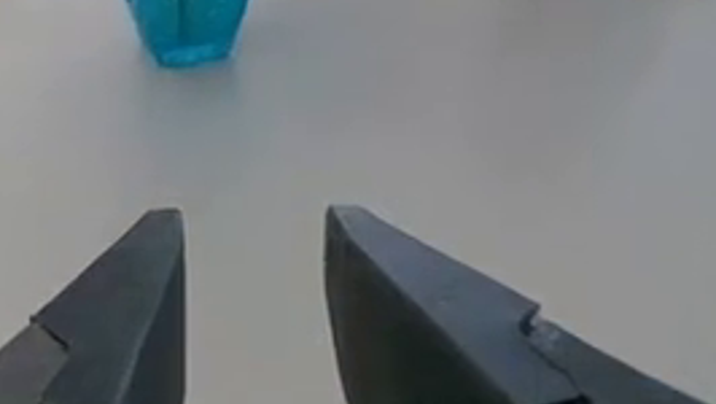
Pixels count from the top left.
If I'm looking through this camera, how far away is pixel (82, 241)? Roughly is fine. I'd estimate 34 centimetres.
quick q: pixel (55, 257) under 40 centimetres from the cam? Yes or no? Yes
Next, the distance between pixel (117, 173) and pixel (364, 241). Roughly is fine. Just about 30 centimetres.
